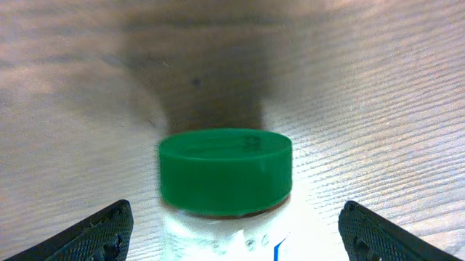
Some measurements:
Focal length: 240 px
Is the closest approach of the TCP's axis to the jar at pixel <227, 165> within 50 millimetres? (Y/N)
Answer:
Y
